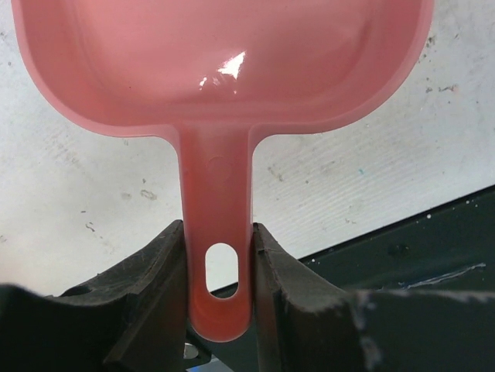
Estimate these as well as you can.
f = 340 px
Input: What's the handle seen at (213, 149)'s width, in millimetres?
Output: Somewhere near 24 mm.
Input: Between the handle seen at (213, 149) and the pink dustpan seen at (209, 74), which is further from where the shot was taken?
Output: the pink dustpan
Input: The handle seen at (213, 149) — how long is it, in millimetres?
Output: Around 81 mm long.
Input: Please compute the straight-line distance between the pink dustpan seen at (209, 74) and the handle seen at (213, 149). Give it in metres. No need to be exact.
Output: Around 0.04 m, point to point.
